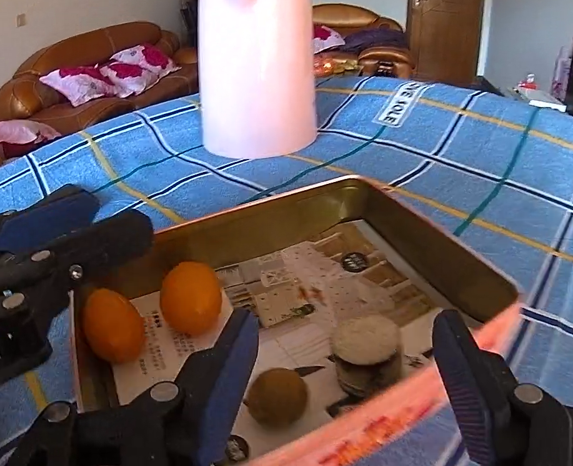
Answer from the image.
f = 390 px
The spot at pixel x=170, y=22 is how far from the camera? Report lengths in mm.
3714mm, roughly.
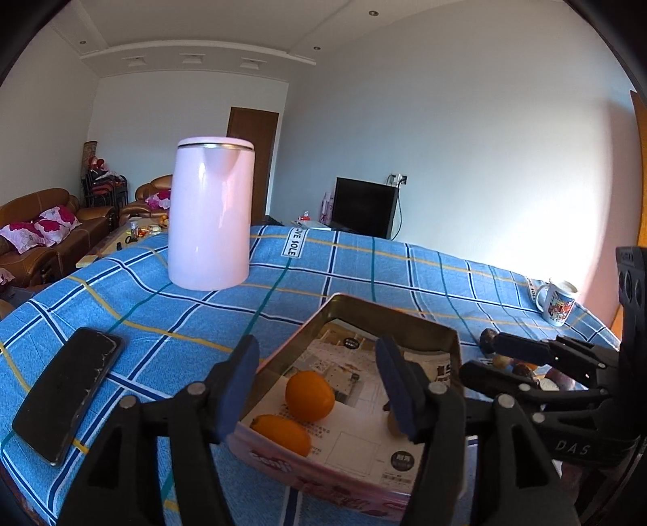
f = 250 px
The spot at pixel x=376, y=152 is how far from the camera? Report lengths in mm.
1946mm, roughly.
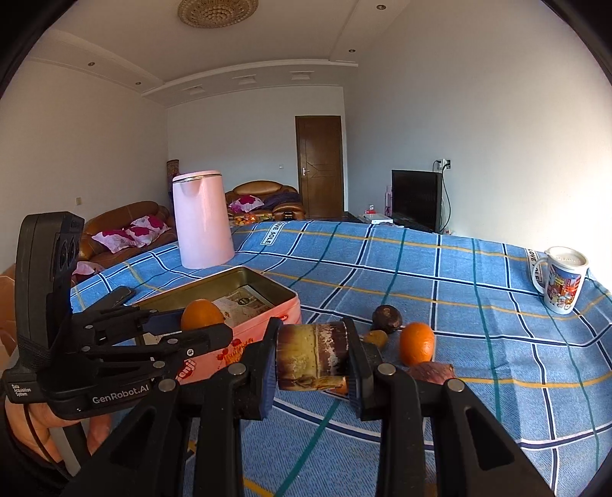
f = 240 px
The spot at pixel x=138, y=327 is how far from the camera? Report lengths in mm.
148mm, roughly.
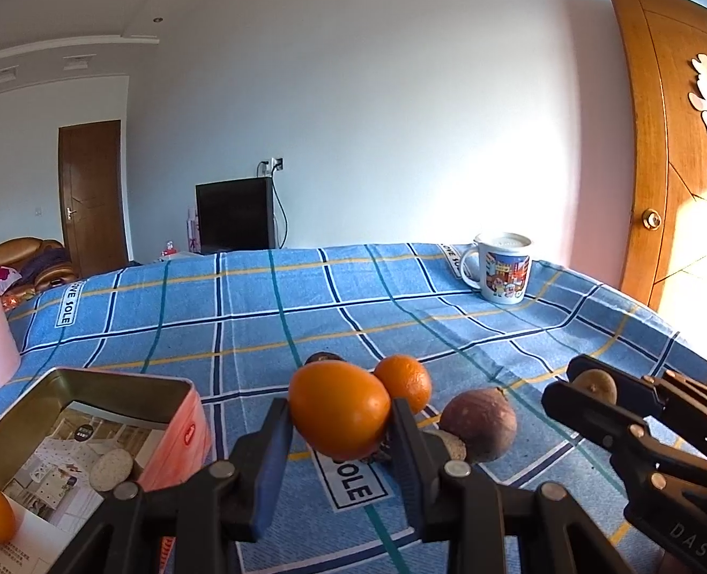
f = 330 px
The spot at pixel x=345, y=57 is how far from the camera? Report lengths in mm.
1323mm, roughly.
